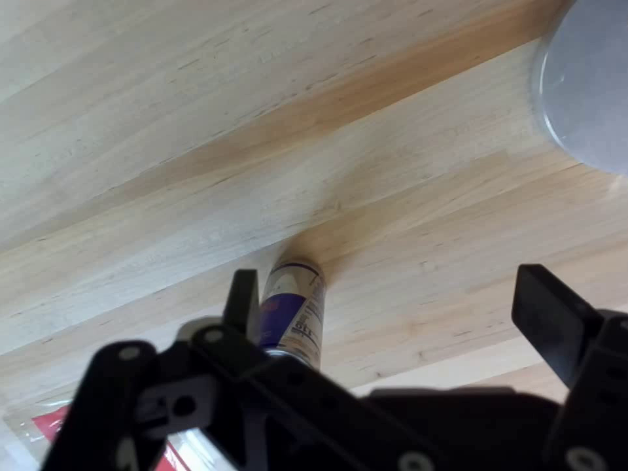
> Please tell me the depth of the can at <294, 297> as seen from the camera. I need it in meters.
0.344 meters
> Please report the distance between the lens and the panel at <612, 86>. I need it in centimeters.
33.4 centimeters
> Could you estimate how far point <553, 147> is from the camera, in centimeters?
36.0 centimeters
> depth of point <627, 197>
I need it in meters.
0.370 meters
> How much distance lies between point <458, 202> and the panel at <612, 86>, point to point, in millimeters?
126 millimeters
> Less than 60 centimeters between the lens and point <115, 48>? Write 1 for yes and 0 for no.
1
